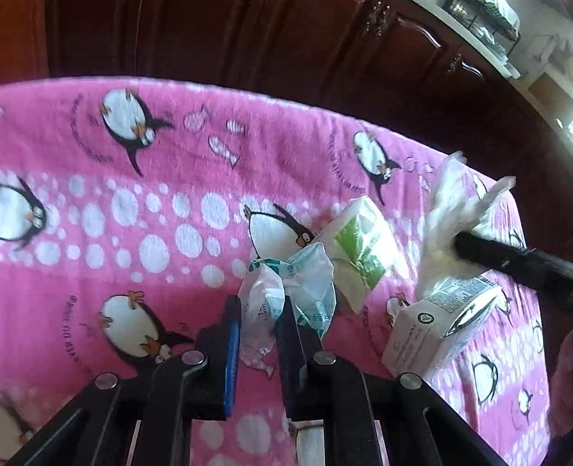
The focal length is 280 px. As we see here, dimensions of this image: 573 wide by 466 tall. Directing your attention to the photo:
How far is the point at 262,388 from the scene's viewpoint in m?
0.142

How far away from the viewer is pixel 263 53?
2.893 feet

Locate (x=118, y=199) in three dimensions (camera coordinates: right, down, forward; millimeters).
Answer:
(-109, -22, 160)

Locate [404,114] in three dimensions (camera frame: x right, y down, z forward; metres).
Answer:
(0.576, -0.562, 1.187)

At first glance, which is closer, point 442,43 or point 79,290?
point 79,290

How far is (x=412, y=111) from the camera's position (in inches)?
46.16

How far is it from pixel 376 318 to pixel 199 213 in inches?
5.77

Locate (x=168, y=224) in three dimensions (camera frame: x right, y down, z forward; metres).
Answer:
(-0.075, -0.006, 0.170)

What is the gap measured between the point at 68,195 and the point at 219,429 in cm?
17.4

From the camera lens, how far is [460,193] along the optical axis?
0.492 feet

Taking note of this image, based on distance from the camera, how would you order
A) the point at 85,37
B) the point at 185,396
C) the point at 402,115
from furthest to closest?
the point at 402,115 > the point at 85,37 > the point at 185,396

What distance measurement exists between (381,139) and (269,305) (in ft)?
0.627

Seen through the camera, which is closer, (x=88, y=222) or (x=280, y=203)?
(x=88, y=222)

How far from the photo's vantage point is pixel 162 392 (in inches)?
2.31

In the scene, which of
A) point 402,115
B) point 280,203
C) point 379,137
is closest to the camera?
point 280,203

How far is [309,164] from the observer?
0.209 m

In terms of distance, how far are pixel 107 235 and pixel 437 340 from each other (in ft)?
0.680

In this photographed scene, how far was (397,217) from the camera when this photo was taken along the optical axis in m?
0.242

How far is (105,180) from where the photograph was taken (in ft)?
0.518

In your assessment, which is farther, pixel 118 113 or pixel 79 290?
pixel 118 113

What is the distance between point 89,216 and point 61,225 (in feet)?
0.071

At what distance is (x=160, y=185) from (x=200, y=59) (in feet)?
3.086

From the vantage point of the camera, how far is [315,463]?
12.5 cm
